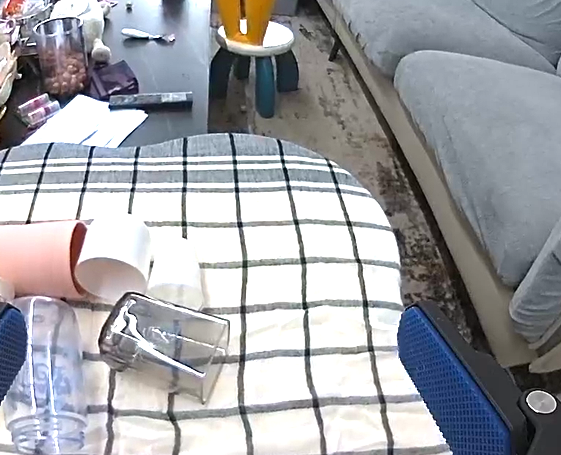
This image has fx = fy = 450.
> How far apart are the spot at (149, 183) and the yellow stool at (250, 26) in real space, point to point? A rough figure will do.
Around 99 centimetres, point to point.
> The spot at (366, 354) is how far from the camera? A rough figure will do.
Its depth is about 41 centimetres.
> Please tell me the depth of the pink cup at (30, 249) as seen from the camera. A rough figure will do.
36 centimetres.
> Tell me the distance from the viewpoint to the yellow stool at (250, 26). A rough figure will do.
The yellow stool at (250, 26) sits about 132 centimetres away.
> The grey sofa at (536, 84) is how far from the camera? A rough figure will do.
Close to 105 centimetres.
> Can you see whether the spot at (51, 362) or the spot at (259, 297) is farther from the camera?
I'd go with the spot at (259, 297).
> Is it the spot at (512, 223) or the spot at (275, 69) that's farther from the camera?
The spot at (275, 69) is the more distant one.
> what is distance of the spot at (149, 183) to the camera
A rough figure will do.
Maybe 53 centimetres.
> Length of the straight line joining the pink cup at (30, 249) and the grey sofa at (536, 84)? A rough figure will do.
Roughly 123 centimetres.
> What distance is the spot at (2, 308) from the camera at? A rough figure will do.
Close to 9 centimetres.
